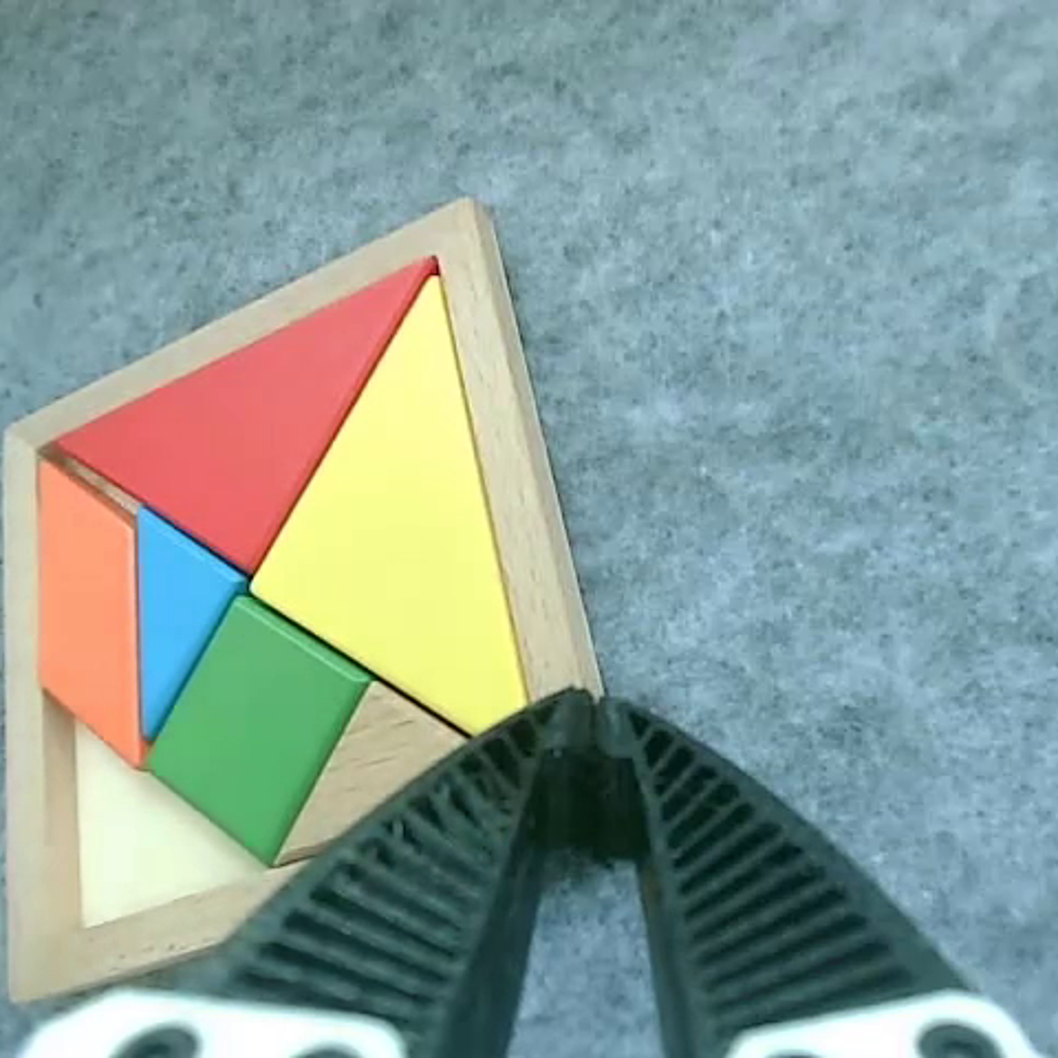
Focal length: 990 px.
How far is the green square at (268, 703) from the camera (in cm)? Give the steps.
Real size ≈ 3.4 cm
Opposite edges: (205, 816), (307, 635)
Size in the image = √((307 - 205)² + (816 - 635)²) = 208 px
Distance from the camera = focal length × real size / size in the image = 990 × 3.4 / 208 = 16.2 cm
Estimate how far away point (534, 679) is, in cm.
15.5
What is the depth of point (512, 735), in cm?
12.2
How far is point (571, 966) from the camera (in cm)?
14.9
